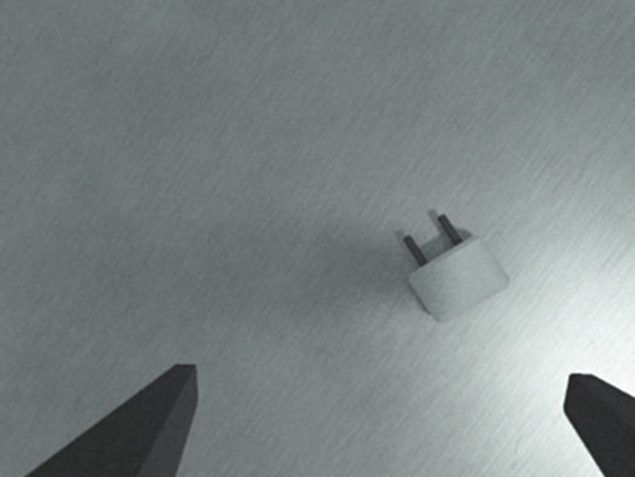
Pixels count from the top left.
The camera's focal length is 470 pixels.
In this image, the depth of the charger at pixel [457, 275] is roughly 8.5 inches.
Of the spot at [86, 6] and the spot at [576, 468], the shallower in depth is the spot at [576, 468].
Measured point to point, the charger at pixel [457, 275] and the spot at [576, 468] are 4.0 inches apart.
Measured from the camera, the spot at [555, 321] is 8.8 inches away.
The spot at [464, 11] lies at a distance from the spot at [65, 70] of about 9.7 inches.
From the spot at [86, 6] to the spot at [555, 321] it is 13.0 inches.
